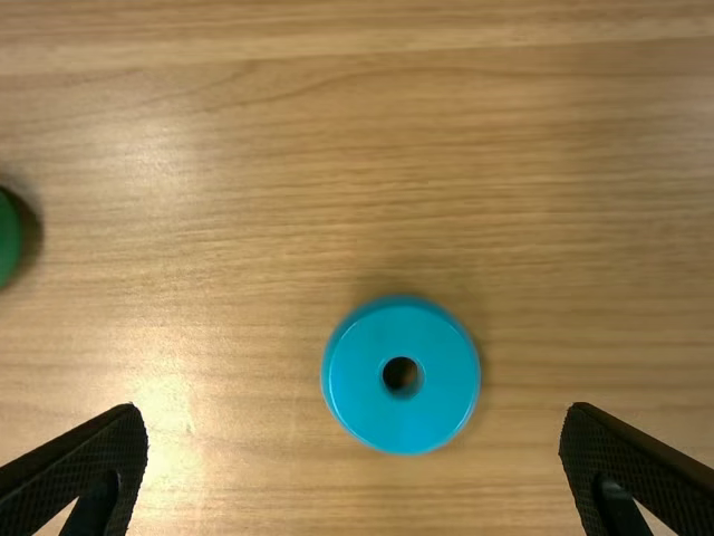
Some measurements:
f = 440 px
Q1. What depth does the camera see pixel x=125, y=29 at? Tell me briefly.
A1. Measured from the camera, pixel x=125, y=29 is 0.198 m away.

Q2. Which is the more distant of pixel x=382, y=391 and pixel x=316, y=28? Tell me briefly.
A2. Comparing pixel x=382, y=391 with pixel x=316, y=28, the object at greater depth is pixel x=316, y=28.

Q3. the camera and pixel x=354, y=40 more than 0.3 m apart? Answer yes or no.
A3. No.

Q4. By what amount is pixel x=317, y=449 deeper than pixel x=54, y=482? Tell me briefly.
A4. Taking pixel x=54, y=482 as the reference, pixel x=317, y=449 is farther away by 0.118 m.

Q5. At what distance from the camera does pixel x=183, y=518 appear? Tell me briefly.
A5. The depth of pixel x=183, y=518 is 0.186 m.

